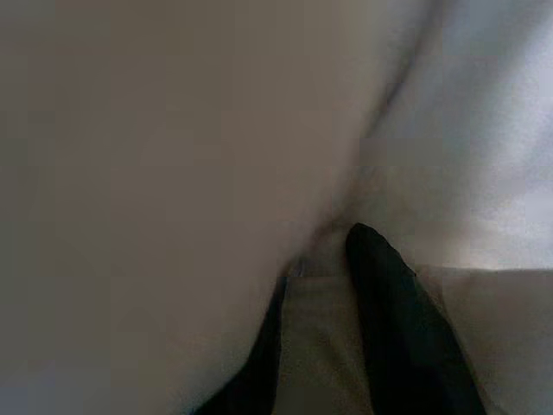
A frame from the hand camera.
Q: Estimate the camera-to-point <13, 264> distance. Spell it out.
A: Four inches
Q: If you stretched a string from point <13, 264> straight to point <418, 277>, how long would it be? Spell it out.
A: Four inches
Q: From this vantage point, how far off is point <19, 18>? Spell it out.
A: Three inches
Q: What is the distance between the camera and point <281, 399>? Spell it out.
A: Three inches
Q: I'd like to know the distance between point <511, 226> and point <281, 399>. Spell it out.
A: Three inches
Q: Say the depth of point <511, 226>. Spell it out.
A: Four inches
